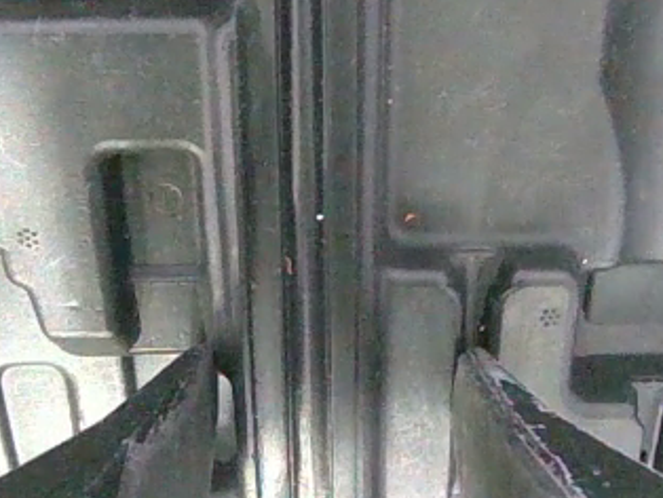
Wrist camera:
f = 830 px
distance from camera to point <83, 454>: 94 millimeters
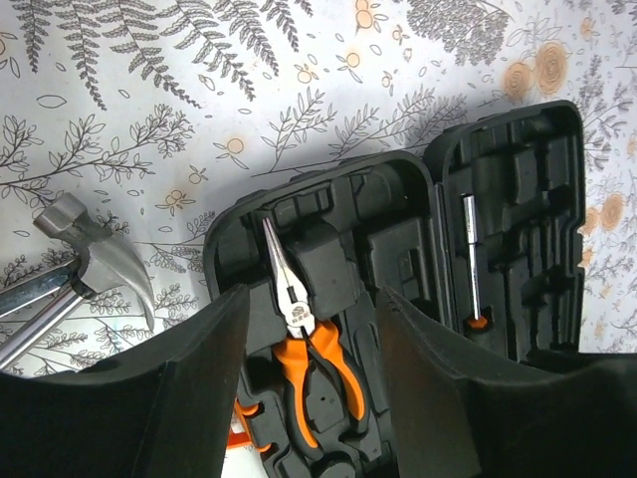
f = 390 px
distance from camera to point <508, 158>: 277 millimeters
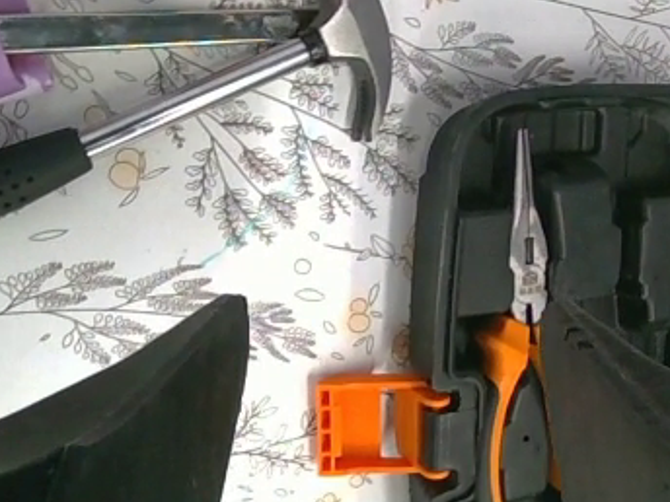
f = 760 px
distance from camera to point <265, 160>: 266 millimeters
